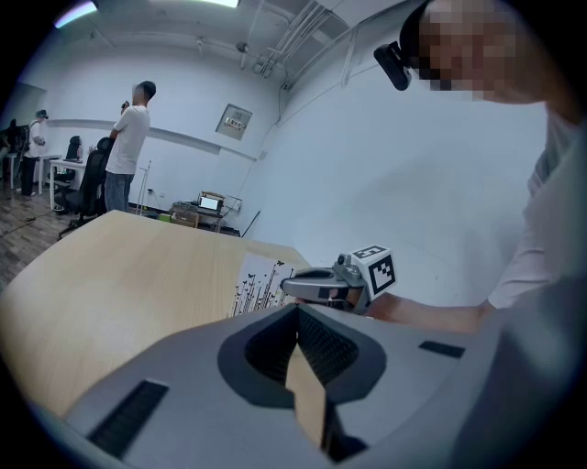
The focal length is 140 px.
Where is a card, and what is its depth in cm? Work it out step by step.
Location: (260, 281)
Opposite edges: (237, 282), (284, 295)
Size in the image = sqrt((284 - 237)^2 + (295 - 282)^2) = 49 px
True size: about 8.0 cm
Distance from the camera = focal length * true size / size in the image = 140 * 8.0 / 49 = 22.9 cm
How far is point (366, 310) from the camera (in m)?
0.199
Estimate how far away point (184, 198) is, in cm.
210.8
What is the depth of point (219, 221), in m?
2.070
